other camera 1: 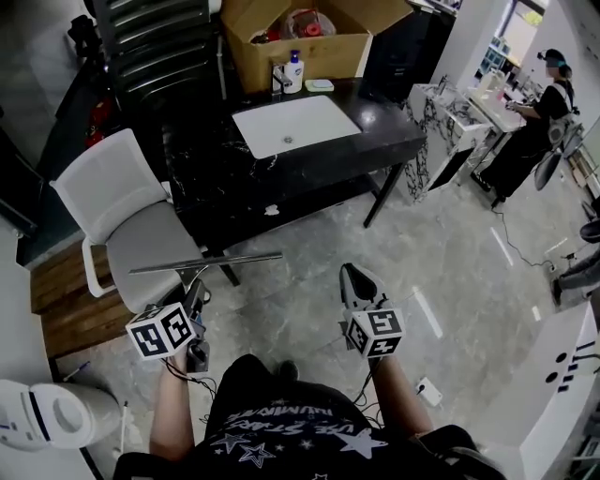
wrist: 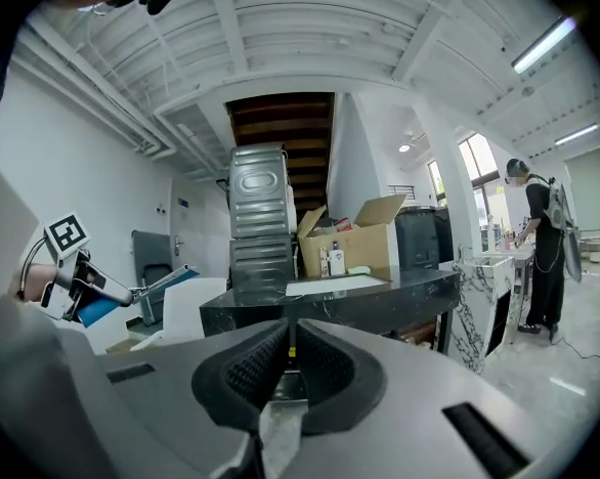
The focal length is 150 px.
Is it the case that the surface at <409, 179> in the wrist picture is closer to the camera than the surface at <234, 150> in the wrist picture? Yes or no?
no
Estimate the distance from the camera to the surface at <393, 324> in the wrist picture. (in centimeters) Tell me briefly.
45 cm, roughly.
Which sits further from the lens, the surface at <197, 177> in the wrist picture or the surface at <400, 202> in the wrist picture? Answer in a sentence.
The surface at <197, 177> in the wrist picture is farther.
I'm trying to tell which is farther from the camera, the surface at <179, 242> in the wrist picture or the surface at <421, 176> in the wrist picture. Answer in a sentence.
I think the surface at <421, 176> in the wrist picture.
